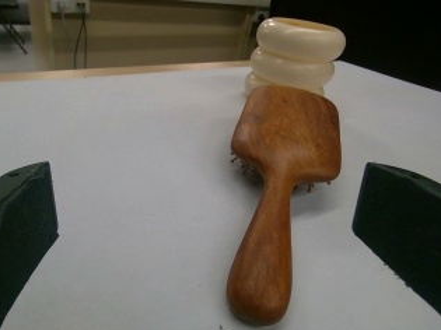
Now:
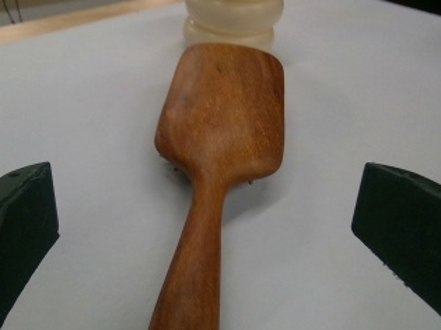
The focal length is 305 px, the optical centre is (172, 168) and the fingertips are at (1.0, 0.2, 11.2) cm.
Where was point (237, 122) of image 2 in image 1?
[302, 136]
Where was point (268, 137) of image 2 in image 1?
[328, 151]
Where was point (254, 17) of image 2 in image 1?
[308, 75]
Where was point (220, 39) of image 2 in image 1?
[283, 85]
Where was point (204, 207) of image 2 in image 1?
[276, 190]
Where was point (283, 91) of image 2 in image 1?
[338, 123]
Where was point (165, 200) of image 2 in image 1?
[236, 195]
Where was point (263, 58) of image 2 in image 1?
[321, 99]
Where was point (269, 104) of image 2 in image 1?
[327, 129]
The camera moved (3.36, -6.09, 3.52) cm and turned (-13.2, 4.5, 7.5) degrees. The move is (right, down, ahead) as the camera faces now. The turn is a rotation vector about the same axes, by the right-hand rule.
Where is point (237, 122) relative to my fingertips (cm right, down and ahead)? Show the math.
Same point in image 1: (302, 136)
Lens distortion: small
Without the rotation = (302, 136) rotated by (13.2, -4.5, -7.5) degrees = (271, 48)
Parallax in y = 48 - 122 = -74 px
Pixels from centre = 48 - 168 = -120 px
Depth = (focal length * move down - pixels from centre * move ahead) / parallax = (305 * (-6.09) - (-120) * 3.52) / (-74) = (-1857.45 - (-422.4)) / (-74) = -1435.05 / (-74) = 19.4 cm
Right of the camera = (x - centre x) * depth / focal length = (237 - 172) * 19.4 / 305 = 4.1 cm
Down from the camera = (y - centre y) * depth / focal length = (122 - 168) * 19.4 / 305 = -2.9 cm
Offset = (right, down, depth) - fingertips = (4.1, -2.9, 19.4) - (1.0, 0.2, 11.2) = (3.1, -3.1, 8.2) cm
Between the fingers? no
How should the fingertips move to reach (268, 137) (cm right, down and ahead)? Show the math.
Same point in image 1: (328, 151)
Lens distortion: small
Without the rotation = (328, 151) rotated by (13.2, -4.5, -7.5) degrees = (297, 61)
Parallax in y = 61 - 137 = -76 px
Pixels from centre = 61 - 168 = -107 px
Depth = (focal length * move down - pixels from centre * move ahead) / parallax = (305 * (-6.09) - (-107) * 3.52) / (-76) = (-1857.45 - (-376.64)) / (-76) = -1480.81 / (-76) = 19.5 cm
Right of the camera = (x - centre x) * depth / focal length = (268 - 172) * 19.5 / 305 = 6.1 cm
Down from the camera = (y - centre y) * depth / focal length = (137 - 168) * 19.5 / 305 = -2.0 cm
Offset = (right, down, depth) - fingertips = (6.1, -2.0, 19.5) - (1.0, 0.2, 11.2) = (5.1, -2.2, 8.3) cm
Between the fingers? no
